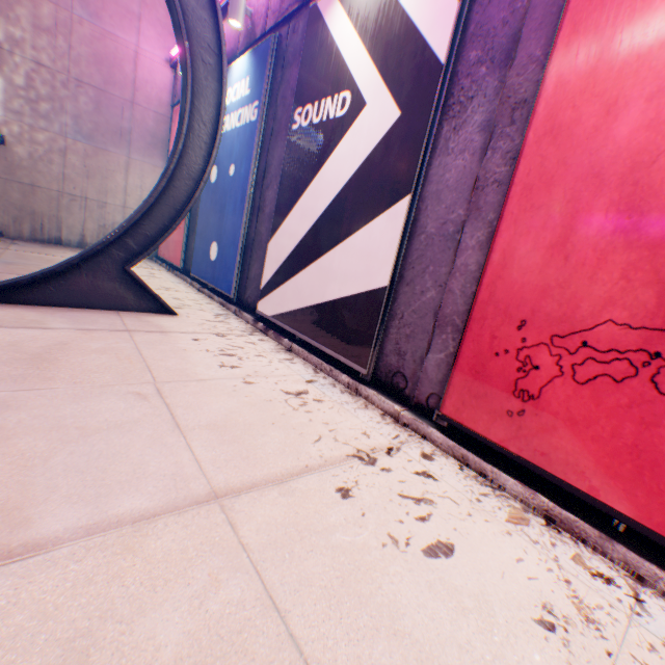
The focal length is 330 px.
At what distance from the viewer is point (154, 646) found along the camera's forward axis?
3.58 feet

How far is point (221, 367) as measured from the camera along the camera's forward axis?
3.53 m

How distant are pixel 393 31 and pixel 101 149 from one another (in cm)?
1008

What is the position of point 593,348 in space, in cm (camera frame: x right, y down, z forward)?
(161, 10, 205)

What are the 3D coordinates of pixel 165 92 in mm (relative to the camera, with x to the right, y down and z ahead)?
(-5172, -7428, 10312)

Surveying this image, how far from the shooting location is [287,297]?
4750 millimetres

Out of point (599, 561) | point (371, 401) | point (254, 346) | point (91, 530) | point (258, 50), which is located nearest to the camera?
point (91, 530)

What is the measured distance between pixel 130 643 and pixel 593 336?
2.66 metres

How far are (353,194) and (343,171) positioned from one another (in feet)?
1.25

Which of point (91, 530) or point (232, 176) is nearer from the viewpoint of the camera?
point (91, 530)

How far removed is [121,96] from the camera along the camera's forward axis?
9703 mm

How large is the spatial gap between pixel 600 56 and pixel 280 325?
405cm

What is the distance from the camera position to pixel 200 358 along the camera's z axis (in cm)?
362

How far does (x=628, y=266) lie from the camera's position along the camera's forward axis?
6.35 feet

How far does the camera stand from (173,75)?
33.8ft

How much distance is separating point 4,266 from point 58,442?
595 cm

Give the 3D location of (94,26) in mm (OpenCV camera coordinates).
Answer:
(-6421, -8240, 8953)

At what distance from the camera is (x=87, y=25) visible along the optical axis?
8883mm

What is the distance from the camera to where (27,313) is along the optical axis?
150 inches

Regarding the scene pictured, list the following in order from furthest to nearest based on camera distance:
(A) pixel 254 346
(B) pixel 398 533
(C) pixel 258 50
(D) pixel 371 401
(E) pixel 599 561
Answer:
1. (C) pixel 258 50
2. (A) pixel 254 346
3. (D) pixel 371 401
4. (E) pixel 599 561
5. (B) pixel 398 533

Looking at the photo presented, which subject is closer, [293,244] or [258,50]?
[293,244]

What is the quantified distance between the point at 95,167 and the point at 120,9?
4241 millimetres

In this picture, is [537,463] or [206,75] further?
[206,75]
